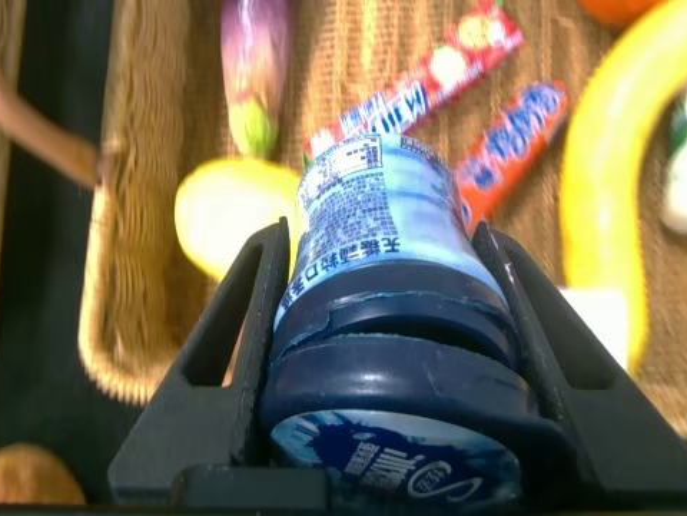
(1) In the actual world, pixel (501, 128) is how far from pixel (232, 60), in metres? Digits only.
Solution: 0.139
(2) depth from camera for pixel (232, 60)
In metres, please. Digits only.
Solution: 0.234
(3) Which sits in front relative to the camera, the small white bottle at (377, 187) or pixel (246, 369)?
Solution: pixel (246, 369)
(4) For this image, determine the depth of pixel (460, 402). In metres, please. Digits only.
Solution: 0.062
(5) How do pixel (613, 450) and pixel (501, 128) compare, which is closer to the camera?
Solution: pixel (613, 450)
(6) distance from camera to pixel (667, 328), in metres? Digits only.
Solution: 0.237
